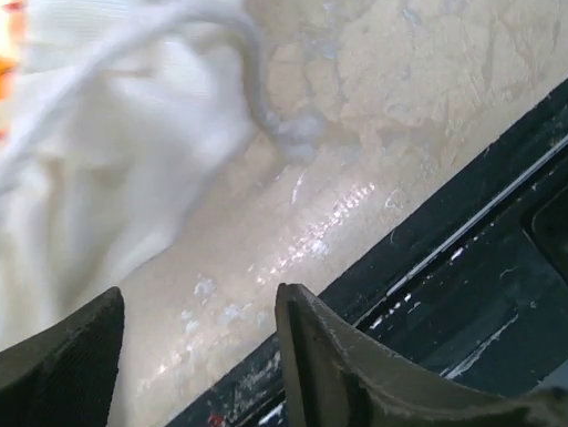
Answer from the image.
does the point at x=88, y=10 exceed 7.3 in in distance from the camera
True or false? False
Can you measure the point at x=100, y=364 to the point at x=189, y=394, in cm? approx 21.2 cm
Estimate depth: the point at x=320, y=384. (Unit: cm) I'd estimate 8.6 cm.
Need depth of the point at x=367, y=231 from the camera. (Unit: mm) I'd say 311 mm.
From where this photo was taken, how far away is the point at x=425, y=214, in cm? That's 31.9 cm.
